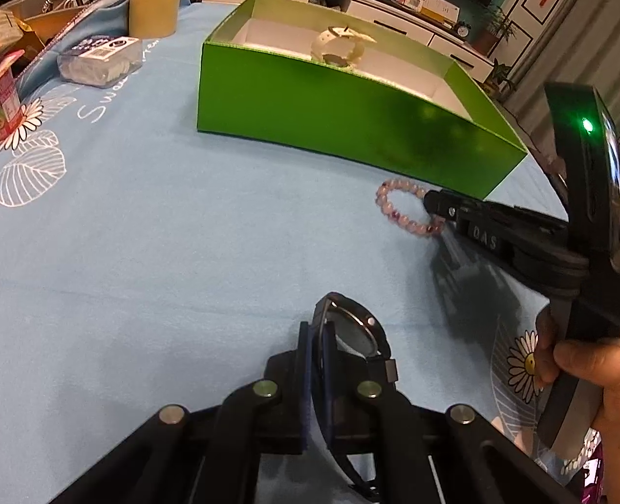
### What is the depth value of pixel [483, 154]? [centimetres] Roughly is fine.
The depth is 21 cm.

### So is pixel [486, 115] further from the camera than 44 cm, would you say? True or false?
false

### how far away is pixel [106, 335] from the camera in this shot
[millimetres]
About 118 mm from the camera.

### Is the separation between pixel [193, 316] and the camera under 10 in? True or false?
true

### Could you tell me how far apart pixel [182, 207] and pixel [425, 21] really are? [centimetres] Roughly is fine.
The distance is about 205 cm.

